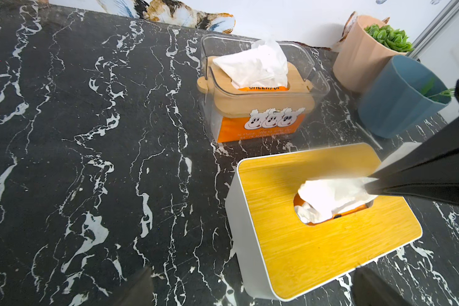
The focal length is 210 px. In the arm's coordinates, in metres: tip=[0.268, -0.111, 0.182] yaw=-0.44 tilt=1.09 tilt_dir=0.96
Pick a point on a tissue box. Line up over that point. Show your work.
Tissue box: at (303, 246)
Going straight down, the gripper lands at: (207, 298)
Offset right in the picture ≈ 0.072 m
Offset up in the picture ≈ 0.035 m
Picture right, in the arm's axes = (cos(yaw), sin(yaw)) = (cos(-0.44), sin(-0.44)) = (0.905, -0.426)
Picture up, in the arm's axes = (-sin(yaw), cos(yaw)) = (0.426, 0.905)
Move = offset right · picture right + offset up · picture up = 0.072 · (0.905, -0.426) + 0.035 · (0.426, 0.905) = (0.080, 0.001) m
Goal = tip + move = (0.268, -0.111) + (0.080, 0.001) = (0.348, -0.110) m
Distance to move = √(0.080² + 0.001²) = 0.080 m
Lined up before moving (within 0.02 m)? 0.080 ≥ 0.02, so no
